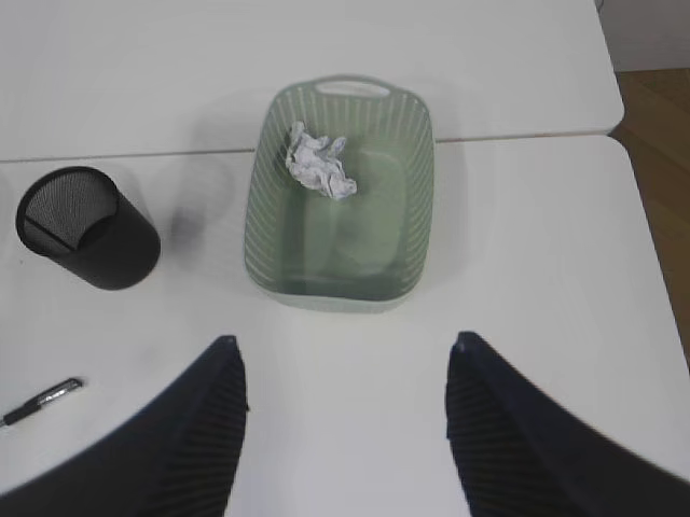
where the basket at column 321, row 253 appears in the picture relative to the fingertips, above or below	above
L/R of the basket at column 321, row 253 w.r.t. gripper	left
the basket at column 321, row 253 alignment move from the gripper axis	1.4 centimetres to the left; 15.7 centimetres down
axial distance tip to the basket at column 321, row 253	36.9 centimetres
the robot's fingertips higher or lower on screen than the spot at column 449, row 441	higher
